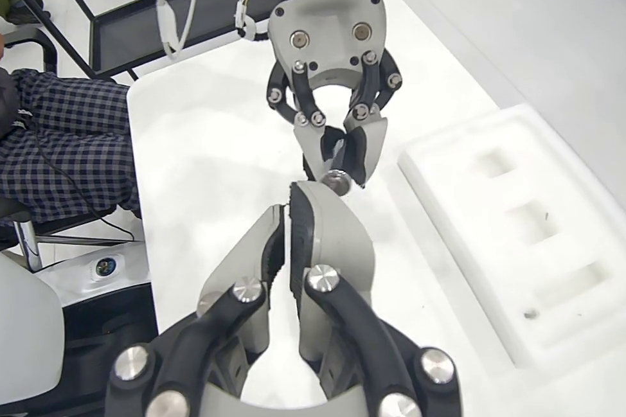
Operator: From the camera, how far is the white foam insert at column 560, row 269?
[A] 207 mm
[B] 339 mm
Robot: [B]
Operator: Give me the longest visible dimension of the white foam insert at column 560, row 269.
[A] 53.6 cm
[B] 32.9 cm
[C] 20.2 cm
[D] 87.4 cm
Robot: [B]
